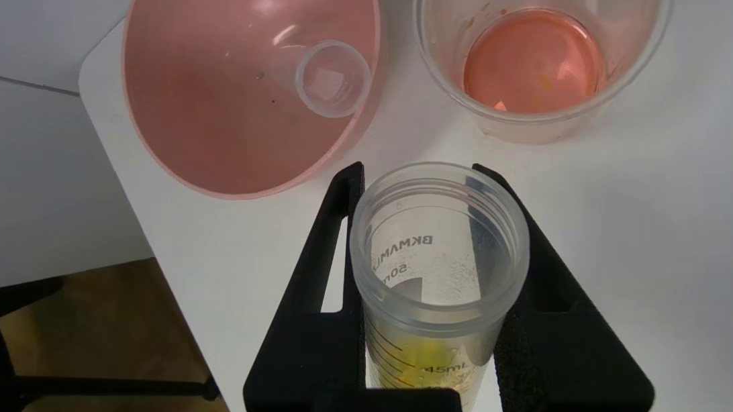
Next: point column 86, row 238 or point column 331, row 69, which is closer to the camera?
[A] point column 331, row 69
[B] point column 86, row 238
A
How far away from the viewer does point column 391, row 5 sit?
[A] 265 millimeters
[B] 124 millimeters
A
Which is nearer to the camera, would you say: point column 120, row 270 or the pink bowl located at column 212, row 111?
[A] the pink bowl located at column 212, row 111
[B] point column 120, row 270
A
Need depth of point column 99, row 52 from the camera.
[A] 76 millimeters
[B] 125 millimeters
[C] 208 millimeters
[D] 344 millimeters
D
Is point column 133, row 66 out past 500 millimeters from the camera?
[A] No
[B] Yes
A
